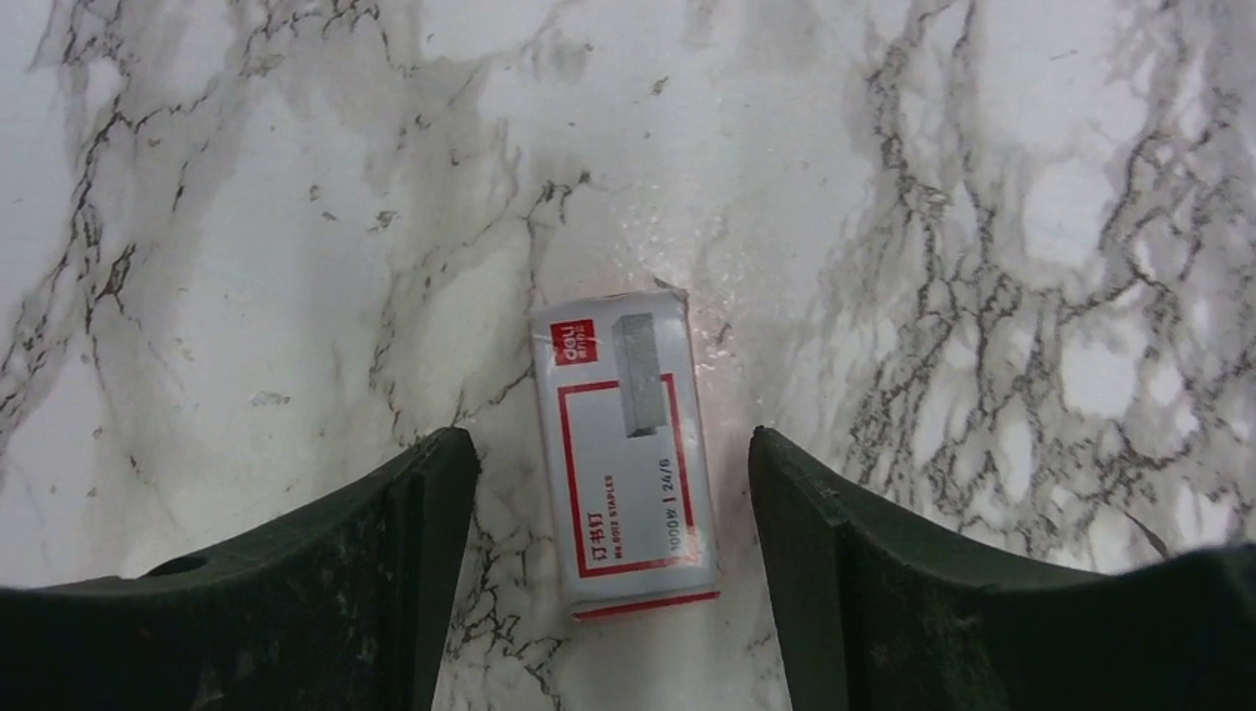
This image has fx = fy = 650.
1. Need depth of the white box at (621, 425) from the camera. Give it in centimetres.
14.7
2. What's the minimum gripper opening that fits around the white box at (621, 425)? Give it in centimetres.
3.5
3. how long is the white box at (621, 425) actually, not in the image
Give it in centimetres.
7.1
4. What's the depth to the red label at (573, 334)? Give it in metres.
0.149
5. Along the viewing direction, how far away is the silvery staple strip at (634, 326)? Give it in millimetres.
150
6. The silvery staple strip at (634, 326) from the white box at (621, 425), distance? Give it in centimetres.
2.3
